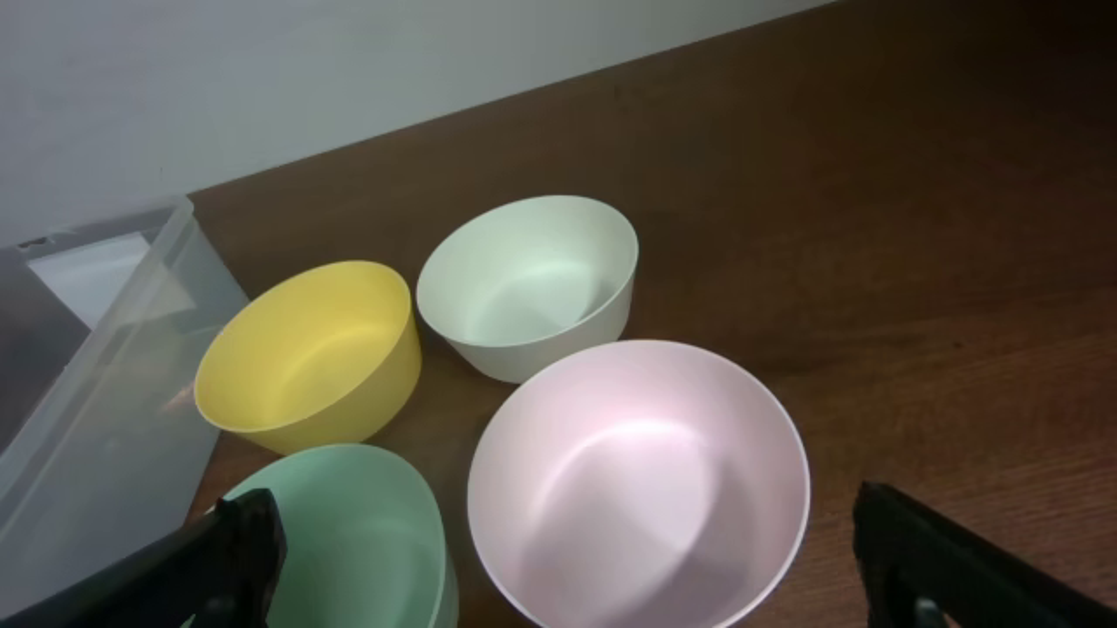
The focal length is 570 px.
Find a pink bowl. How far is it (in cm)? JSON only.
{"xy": [637, 480], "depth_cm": 24.4}
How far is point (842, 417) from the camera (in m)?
0.247
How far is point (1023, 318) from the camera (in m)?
0.261
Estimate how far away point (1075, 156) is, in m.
0.329
